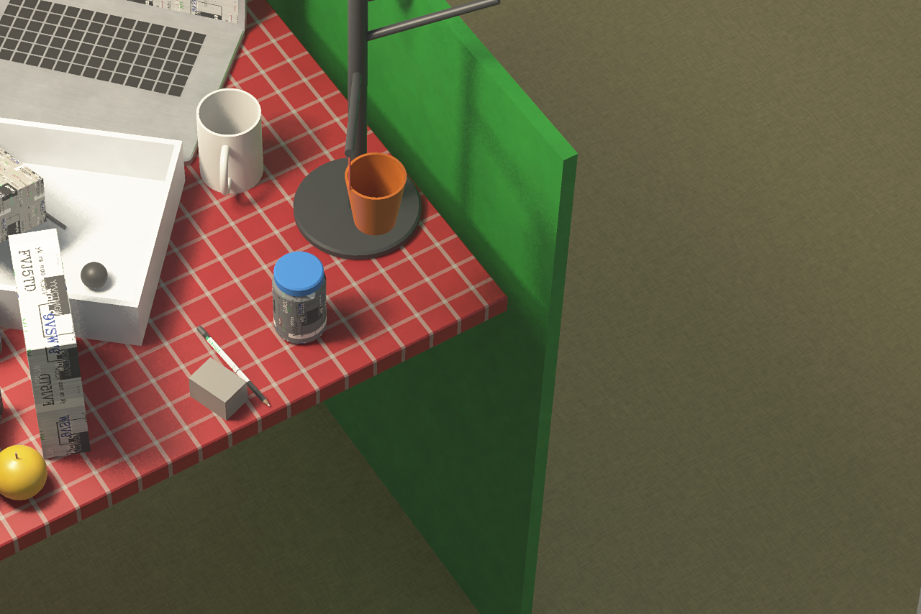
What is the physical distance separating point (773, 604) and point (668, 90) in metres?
1.04

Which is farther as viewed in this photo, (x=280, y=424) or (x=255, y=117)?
(x=280, y=424)

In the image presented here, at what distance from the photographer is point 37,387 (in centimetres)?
305.6

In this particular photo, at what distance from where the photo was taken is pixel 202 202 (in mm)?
3406

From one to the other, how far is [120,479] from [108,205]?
40.4cm

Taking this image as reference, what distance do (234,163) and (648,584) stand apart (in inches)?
44.74

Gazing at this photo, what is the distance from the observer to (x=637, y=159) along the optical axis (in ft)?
15.34

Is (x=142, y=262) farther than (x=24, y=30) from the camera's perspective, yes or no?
No

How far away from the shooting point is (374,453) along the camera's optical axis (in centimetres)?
423.1

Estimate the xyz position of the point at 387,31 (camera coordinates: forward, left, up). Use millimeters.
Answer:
(3141, 83, 314)

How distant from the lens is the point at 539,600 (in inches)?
162.86

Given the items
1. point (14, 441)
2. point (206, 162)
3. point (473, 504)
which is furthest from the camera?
point (473, 504)

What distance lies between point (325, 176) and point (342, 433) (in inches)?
37.86

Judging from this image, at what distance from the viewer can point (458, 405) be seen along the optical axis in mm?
3816

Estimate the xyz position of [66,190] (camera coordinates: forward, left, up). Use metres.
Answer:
(3.406, 0.487, 0.144)

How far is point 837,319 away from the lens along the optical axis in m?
4.48

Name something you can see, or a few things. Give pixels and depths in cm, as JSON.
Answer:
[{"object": "ball", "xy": [93, 275], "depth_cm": 329.0}, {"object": "laptop", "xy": [117, 62], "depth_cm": 352.6}]

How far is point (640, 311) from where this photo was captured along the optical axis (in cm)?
447.6
